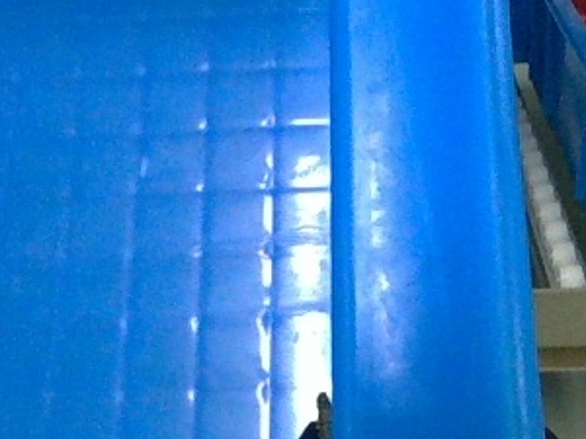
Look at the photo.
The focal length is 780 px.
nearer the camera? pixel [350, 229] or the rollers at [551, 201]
pixel [350, 229]
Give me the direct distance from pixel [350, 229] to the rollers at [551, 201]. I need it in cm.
77.7 centimetres
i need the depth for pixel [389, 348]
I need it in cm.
6.9 centimetres
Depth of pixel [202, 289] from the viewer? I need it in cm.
23.7 centimetres
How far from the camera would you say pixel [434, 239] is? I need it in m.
0.073 metres
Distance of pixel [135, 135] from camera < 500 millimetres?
yes
